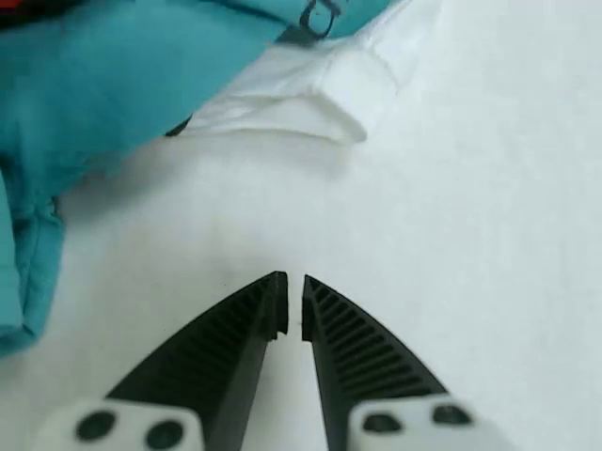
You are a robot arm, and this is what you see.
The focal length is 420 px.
From this vantage point, how far off is pixel (490, 88), in centimeters? 16.8 centimeters.
Is it the case that pixel (478, 23) lies farther from the camera than pixel (492, 260)? (yes/no) Yes.
is the camera less than 7 centimeters away from pixel (134, 83)
(yes/no) No.
distance pixel (505, 230) and pixel (490, 88)
I need it in centimeters. 5.8 centimeters.
